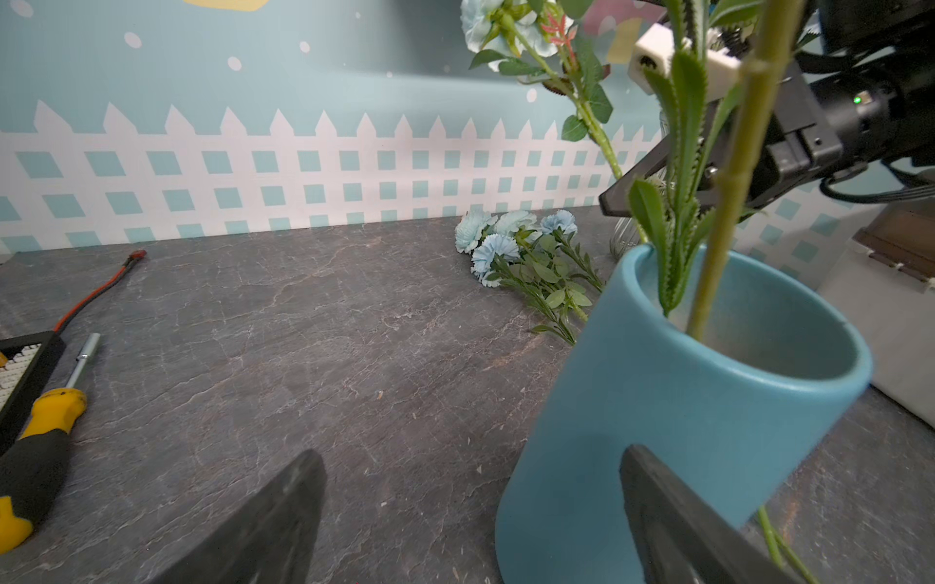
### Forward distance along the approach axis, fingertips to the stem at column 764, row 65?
1.1 centimetres

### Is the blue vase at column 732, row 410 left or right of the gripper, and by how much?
6.7 centimetres right

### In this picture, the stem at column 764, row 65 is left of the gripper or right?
right

